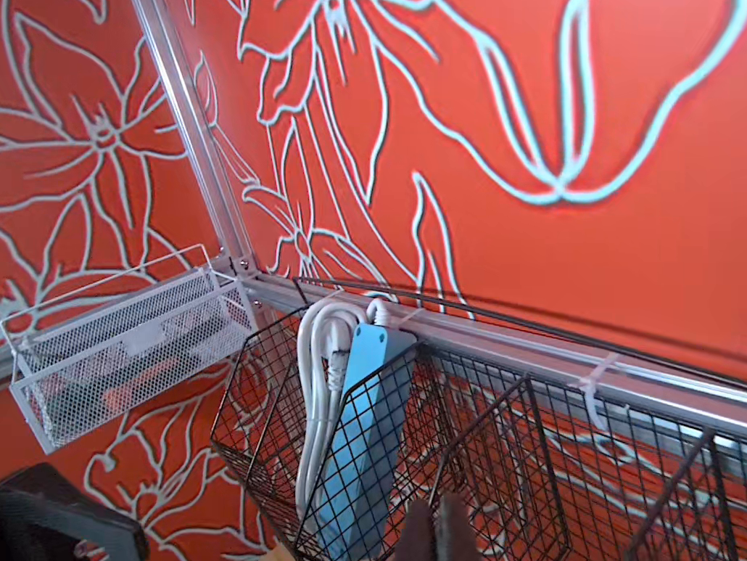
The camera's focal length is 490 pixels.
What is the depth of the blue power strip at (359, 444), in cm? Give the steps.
Physical span ~ 5.0 cm
Edge pixels: (334, 440), (398, 451)
Span in pixels = sqrt((398 - 334)**2 + (451 - 440)**2) = 65 px
Depth = focal length * physical span / span in pixels = 490 * 5.0 / 65 = 37.7 cm
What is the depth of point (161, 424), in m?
0.736
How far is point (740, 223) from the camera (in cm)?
21.6
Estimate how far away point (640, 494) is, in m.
0.324
